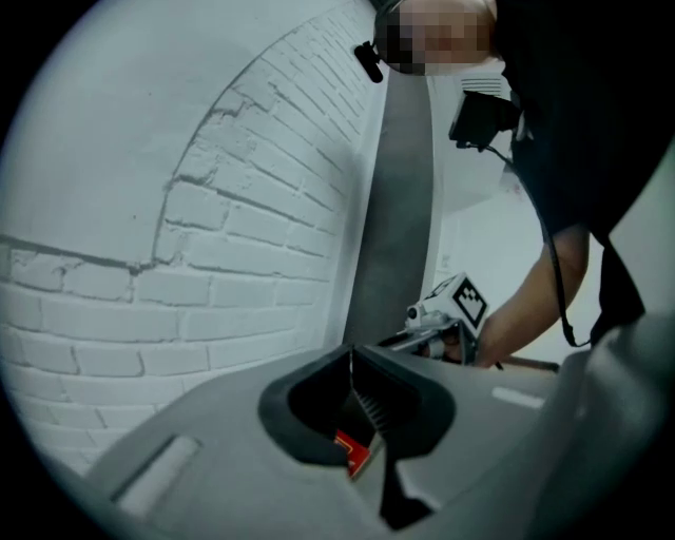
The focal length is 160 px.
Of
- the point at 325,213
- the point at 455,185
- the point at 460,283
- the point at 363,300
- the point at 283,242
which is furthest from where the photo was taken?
the point at 455,185

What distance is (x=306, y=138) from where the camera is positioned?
0.985 feet

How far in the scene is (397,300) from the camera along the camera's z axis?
1.352 feet

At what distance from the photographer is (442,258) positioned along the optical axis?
2.935m

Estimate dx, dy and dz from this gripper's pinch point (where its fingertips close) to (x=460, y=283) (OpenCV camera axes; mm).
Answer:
(154, -34, 74)

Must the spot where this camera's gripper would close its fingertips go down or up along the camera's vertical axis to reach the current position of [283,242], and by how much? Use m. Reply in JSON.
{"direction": "up", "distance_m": 0.109}

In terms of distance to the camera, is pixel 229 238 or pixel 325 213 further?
pixel 325 213

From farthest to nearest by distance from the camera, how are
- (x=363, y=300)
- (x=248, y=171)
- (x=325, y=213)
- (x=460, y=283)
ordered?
1. (x=363, y=300)
2. (x=325, y=213)
3. (x=248, y=171)
4. (x=460, y=283)

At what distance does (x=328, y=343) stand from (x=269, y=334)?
21.5 centimetres

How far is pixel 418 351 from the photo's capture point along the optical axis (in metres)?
0.160

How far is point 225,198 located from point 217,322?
0.209 meters

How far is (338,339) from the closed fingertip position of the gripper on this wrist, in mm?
420

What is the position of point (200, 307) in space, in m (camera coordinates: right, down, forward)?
(-0.225, 0.063, 0.206)

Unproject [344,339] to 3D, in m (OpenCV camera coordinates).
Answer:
(0.014, 0.228, 0.489)

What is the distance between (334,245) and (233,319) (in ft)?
1.012

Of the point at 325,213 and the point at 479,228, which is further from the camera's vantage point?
the point at 479,228

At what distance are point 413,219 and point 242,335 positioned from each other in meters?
0.503

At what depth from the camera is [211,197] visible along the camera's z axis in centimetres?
19.3

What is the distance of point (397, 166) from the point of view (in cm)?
45.7

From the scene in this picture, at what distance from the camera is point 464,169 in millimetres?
1864

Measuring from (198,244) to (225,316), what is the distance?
0.435ft

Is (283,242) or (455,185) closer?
(283,242)

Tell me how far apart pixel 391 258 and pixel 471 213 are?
3.531 meters

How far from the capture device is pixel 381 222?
0.472m

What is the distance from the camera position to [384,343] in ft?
0.758

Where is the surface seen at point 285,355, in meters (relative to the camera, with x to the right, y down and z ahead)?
(-0.139, 0.222, 0.364)

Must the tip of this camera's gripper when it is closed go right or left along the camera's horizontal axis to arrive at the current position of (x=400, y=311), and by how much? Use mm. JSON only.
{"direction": "right", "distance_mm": 153}
